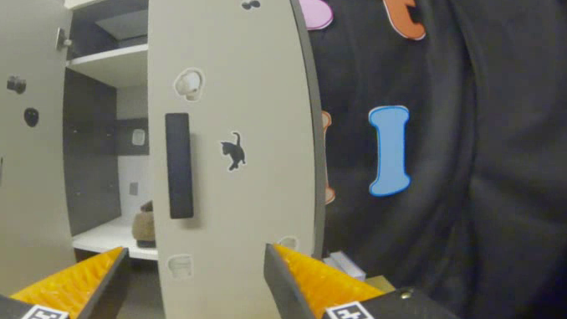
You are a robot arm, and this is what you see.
[request] the depth at point (195, 273), in centimetres? Digits only.
[reply] 35.1
[request] What depth does the camera see point (242, 67) at, in centimetres? Digits only.
[reply] 37.8
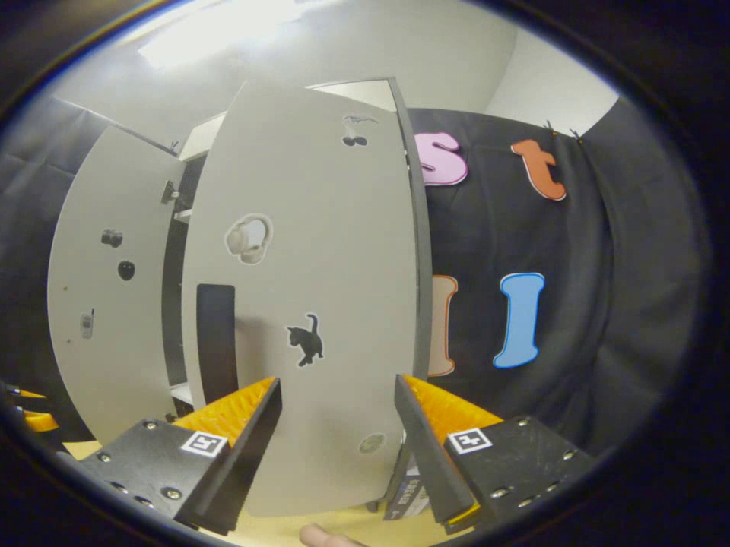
[request] the depth at point (341, 131), in centimetres? Digits only.
[reply] 29.1
[request] What depth does the camera see point (360, 251) at, in centimetres? Digits only.
[reply] 28.6
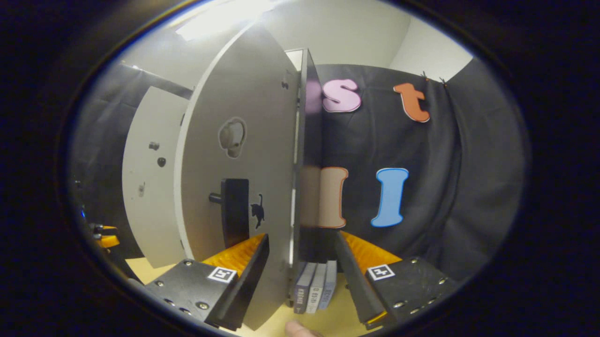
[request] the depth at point (271, 103), in centimetres? Digits only.
[reply] 21.9
[request] What depth does the camera see point (276, 101) at, in centimetres? Digits only.
[reply] 23.5
